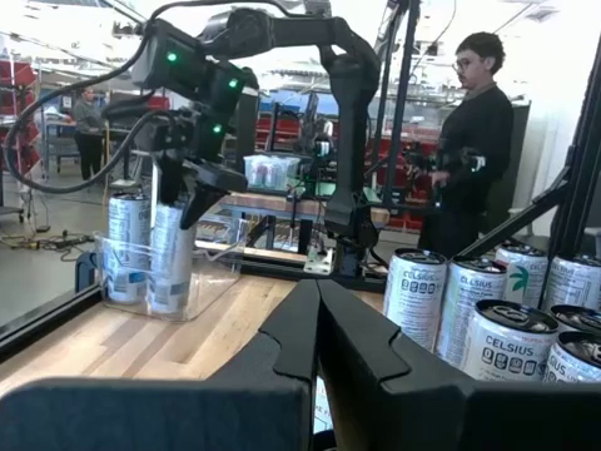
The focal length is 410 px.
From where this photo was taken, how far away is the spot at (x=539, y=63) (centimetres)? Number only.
348.8
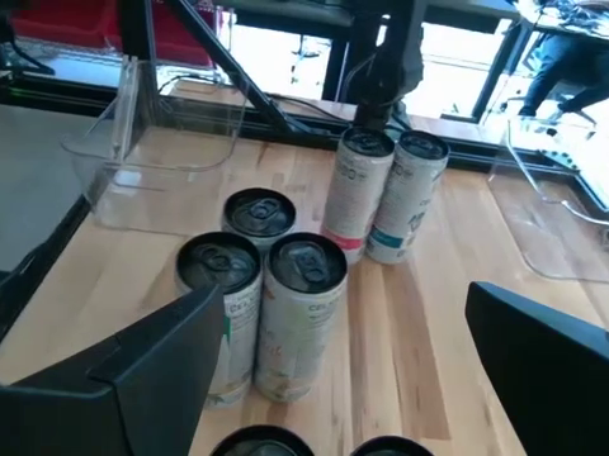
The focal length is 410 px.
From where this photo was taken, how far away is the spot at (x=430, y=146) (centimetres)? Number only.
42.1
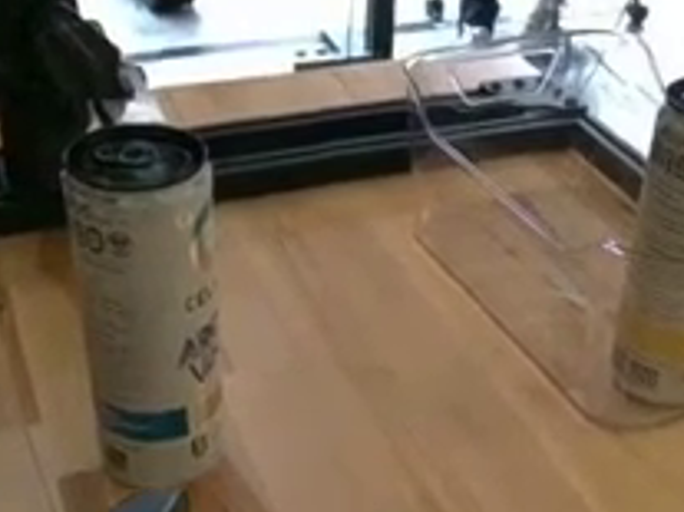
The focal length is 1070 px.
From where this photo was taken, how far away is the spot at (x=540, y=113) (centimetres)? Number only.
79.9
